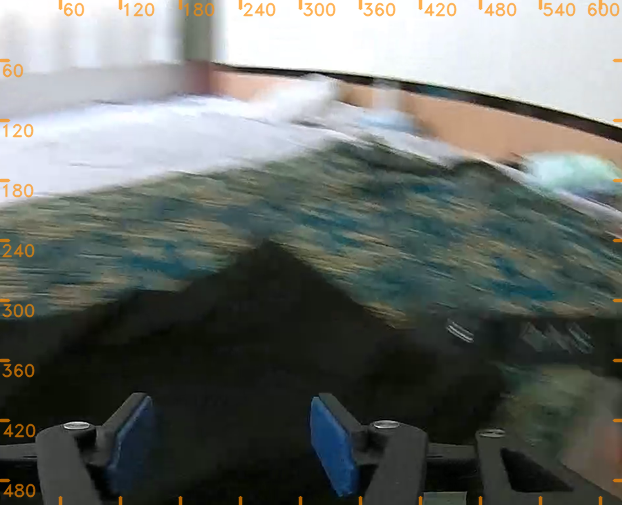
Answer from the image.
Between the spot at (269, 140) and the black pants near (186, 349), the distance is 0.736 metres.
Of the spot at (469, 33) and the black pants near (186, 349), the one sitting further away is the spot at (469, 33).
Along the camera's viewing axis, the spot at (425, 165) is 0.773 metres out.
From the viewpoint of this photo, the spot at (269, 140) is 0.971 metres away.
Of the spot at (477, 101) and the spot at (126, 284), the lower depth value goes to the spot at (126, 284).
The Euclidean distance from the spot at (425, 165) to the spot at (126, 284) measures 0.534 metres.
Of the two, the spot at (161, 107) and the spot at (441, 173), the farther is the spot at (161, 107).
